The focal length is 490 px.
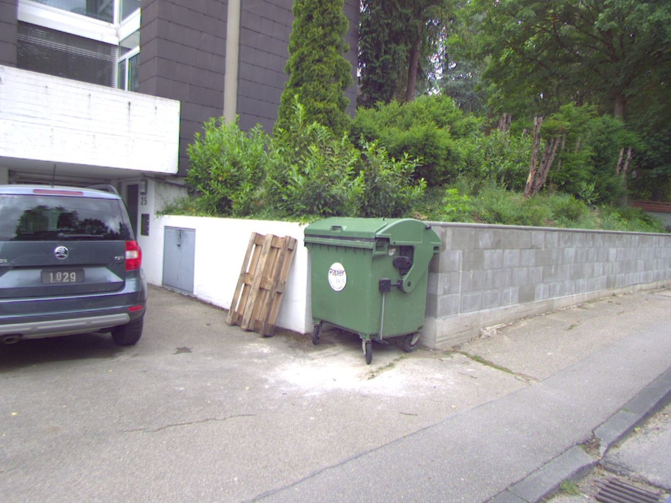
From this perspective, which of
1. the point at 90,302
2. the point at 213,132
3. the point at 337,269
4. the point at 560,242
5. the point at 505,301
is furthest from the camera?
the point at 213,132

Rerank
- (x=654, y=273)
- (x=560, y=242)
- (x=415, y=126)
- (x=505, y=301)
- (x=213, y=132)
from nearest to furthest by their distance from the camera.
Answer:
(x=505, y=301)
(x=560, y=242)
(x=415, y=126)
(x=213, y=132)
(x=654, y=273)

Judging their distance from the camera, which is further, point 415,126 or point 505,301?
point 415,126

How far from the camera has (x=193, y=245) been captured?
321 inches

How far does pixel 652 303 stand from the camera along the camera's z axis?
8.84m

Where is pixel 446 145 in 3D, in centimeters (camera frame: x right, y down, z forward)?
(194, -179, 874)

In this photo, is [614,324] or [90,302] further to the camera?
[614,324]

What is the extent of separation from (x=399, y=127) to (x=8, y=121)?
6583 millimetres

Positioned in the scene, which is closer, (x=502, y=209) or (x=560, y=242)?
(x=560, y=242)

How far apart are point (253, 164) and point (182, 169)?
193 centimetres

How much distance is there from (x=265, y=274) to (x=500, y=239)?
3.11 meters

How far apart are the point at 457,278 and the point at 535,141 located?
11.0 m

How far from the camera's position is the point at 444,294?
18.9ft

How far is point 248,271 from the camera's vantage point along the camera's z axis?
648cm

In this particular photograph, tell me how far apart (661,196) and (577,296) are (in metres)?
21.0

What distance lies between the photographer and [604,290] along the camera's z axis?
9.29 m

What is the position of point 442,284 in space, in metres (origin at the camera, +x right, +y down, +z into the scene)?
(1.22, 0.36, 5.73)

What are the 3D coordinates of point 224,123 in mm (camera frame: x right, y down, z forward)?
(-2372, -2637, 10280)

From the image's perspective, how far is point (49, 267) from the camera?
4243mm

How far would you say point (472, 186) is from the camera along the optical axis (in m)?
10.7

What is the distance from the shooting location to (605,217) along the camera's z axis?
47.5 ft

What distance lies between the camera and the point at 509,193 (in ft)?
41.0

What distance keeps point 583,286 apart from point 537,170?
5.24 metres
